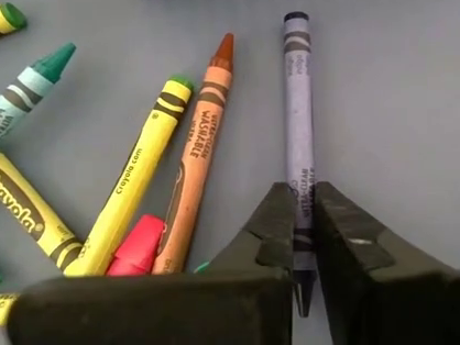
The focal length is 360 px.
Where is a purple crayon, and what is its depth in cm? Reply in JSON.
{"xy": [296, 36], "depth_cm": 11.4}
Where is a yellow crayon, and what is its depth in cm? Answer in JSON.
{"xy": [108, 231], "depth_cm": 9.9}
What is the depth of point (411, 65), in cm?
11.7
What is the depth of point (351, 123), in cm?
11.4
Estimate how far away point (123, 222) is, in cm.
10.1
